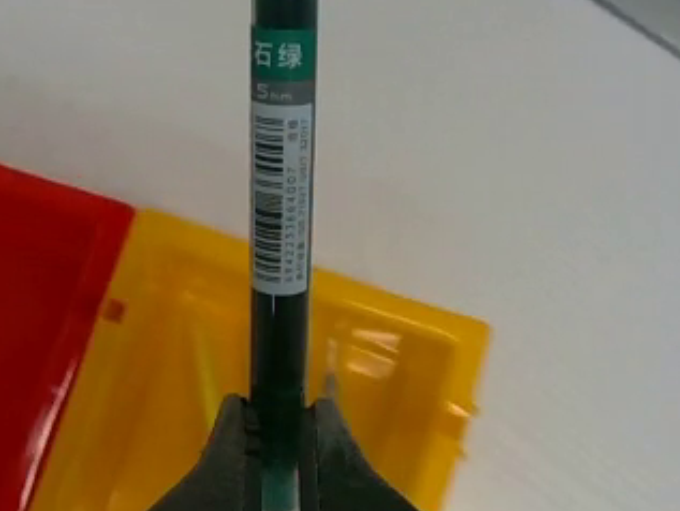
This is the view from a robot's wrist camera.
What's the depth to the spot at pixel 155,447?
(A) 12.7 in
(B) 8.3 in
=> (A)
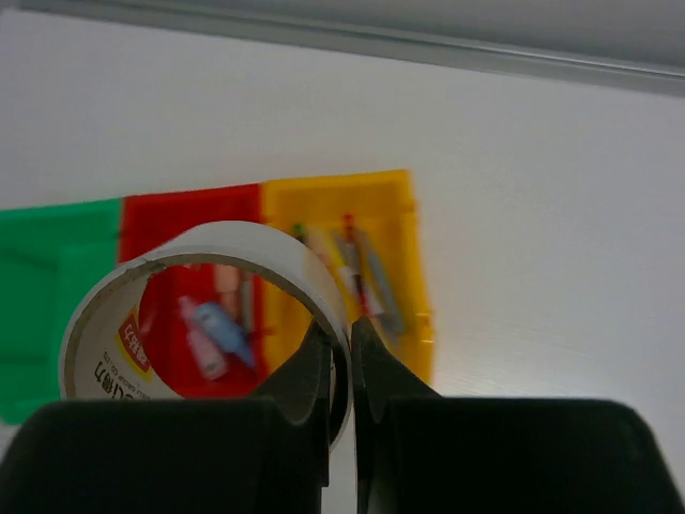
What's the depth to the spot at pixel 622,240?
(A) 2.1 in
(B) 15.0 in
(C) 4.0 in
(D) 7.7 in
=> (B)
